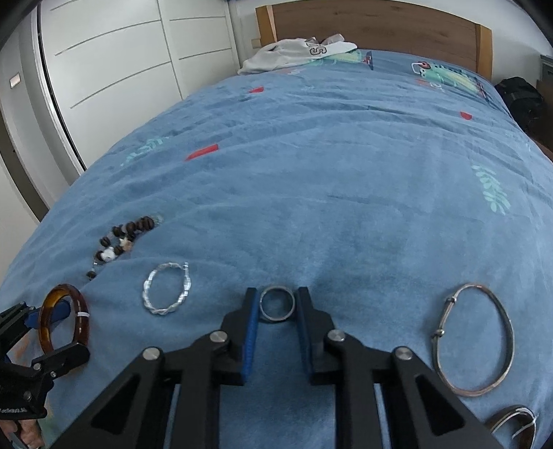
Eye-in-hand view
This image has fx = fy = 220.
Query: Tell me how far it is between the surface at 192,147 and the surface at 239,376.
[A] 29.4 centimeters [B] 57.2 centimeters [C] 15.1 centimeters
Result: [A]
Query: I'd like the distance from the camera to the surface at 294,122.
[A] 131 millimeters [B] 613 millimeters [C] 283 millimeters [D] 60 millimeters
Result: [C]
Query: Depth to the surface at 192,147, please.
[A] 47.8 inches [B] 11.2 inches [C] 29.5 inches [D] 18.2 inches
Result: [B]
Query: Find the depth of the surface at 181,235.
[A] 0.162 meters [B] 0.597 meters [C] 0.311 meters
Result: [A]
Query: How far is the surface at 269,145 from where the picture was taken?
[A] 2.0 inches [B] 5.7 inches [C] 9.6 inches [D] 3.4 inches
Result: [C]
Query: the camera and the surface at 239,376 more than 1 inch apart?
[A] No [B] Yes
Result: [B]
